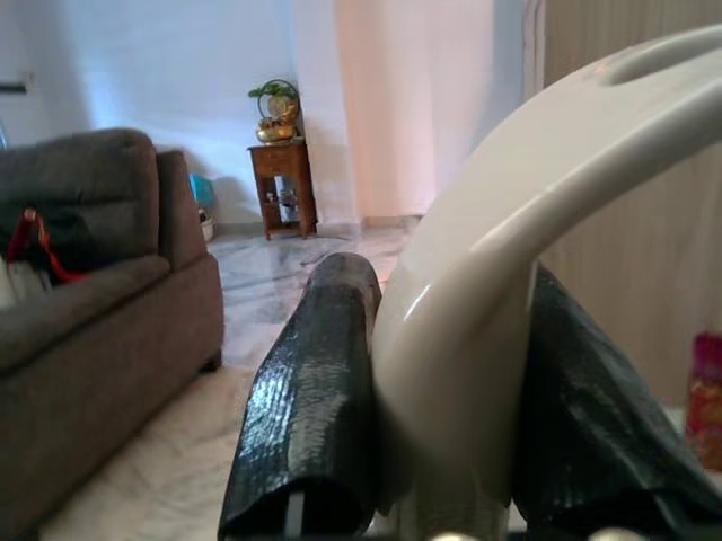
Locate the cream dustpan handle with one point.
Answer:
[496, 317]

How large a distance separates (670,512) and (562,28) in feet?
3.743

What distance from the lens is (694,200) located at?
3.340 ft

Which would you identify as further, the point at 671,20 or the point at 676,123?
the point at 671,20

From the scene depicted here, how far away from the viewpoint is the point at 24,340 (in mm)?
907

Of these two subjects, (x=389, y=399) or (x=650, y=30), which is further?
(x=650, y=30)

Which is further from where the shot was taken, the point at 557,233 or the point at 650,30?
the point at 650,30

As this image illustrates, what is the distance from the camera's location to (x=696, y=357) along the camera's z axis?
99.1cm

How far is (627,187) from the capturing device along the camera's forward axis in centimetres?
7.9

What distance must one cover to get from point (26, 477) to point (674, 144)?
1220mm

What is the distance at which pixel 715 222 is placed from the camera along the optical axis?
1021mm

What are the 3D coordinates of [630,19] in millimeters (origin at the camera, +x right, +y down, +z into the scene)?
(563, -508, 952)

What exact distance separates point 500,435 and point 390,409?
0.016 meters

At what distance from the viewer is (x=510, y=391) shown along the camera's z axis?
62 millimetres

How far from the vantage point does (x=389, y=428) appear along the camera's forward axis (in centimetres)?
6.2

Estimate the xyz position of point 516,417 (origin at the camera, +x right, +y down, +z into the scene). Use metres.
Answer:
(0.022, 0.021, 0.063)

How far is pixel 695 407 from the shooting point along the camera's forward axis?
1003 mm
